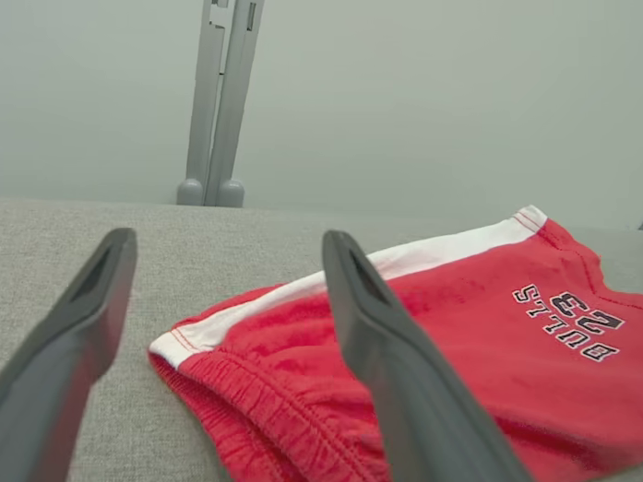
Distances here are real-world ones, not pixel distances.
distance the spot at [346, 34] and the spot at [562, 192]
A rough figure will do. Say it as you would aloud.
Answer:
Five hundred sixty-two millimetres
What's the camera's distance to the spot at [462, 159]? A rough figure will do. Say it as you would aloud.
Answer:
Eight hundred thirty-five millimetres
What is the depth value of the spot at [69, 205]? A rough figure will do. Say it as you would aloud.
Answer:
Three hundred twenty-four millimetres
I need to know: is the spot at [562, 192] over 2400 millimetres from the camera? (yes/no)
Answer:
No
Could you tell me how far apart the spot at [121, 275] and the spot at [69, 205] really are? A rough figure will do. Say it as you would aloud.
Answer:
Two hundred eighty-eight millimetres
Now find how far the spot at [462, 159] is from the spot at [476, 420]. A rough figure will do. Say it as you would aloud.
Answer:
Eight hundred ten millimetres
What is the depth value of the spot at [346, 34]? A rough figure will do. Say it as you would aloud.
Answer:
Six hundred thirty-four millimetres
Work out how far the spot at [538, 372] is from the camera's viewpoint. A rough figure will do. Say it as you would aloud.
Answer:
Two hundred fifty-six millimetres
